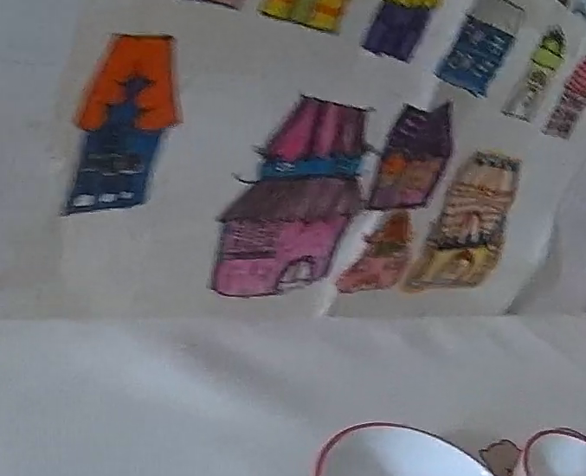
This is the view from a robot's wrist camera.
Of the spot at (x=295, y=426) and the spot at (x=404, y=105), the one nearer the lens is the spot at (x=295, y=426).
The estimated depth of the spot at (x=416, y=164) from the camera is 361 millimetres.
The distance from the camera to the spot at (x=113, y=2) is 231 millimetres.
The camera sees the spot at (x=157, y=285) at a depth of 307 millimetres.
Depth-wise, of the spot at (x=348, y=144) and the spot at (x=44, y=364), the nearer is the spot at (x=44, y=364).
